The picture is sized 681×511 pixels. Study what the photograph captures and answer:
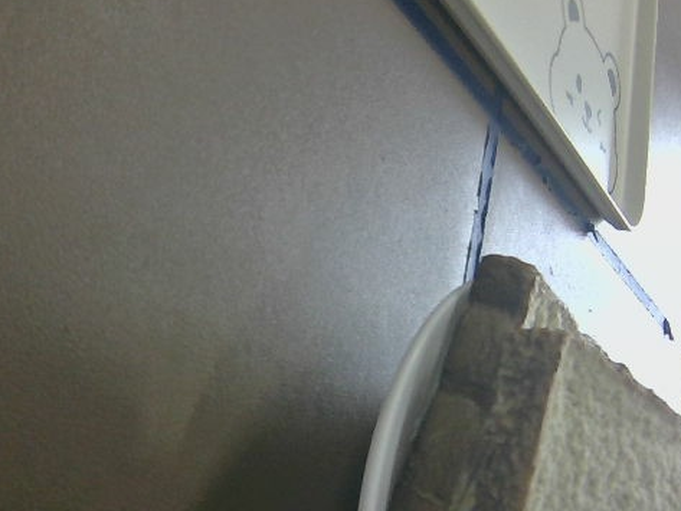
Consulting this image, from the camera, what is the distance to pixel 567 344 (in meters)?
0.16

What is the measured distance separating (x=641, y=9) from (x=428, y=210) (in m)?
0.32

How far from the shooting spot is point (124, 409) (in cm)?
13.5

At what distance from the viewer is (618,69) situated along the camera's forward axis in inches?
16.46

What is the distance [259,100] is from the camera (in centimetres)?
17.1

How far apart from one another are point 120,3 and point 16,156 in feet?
0.14

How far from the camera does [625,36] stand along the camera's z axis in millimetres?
435

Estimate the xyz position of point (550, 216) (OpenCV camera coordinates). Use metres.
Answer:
(0.101, -0.019, 0.326)

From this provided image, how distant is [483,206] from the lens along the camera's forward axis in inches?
10.58

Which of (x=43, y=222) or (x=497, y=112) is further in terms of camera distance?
(x=497, y=112)

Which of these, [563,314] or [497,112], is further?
[497,112]

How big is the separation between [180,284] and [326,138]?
0.07 meters

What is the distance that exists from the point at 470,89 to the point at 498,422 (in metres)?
0.15

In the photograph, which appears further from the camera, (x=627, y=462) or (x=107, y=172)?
(x=627, y=462)

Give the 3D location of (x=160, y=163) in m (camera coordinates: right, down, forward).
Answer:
(-0.039, -0.020, 0.145)

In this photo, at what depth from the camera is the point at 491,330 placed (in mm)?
171

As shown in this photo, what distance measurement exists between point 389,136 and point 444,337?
0.08 metres

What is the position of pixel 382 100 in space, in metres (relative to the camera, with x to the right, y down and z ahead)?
(0.013, -0.050, 0.215)

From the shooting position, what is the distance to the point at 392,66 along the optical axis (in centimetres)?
22.0

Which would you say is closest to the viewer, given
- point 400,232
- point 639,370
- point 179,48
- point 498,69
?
point 179,48

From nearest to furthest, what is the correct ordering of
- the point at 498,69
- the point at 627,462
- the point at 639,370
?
the point at 627,462 → the point at 498,69 → the point at 639,370

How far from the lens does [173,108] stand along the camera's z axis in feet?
0.49

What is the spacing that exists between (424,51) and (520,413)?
0.14 m
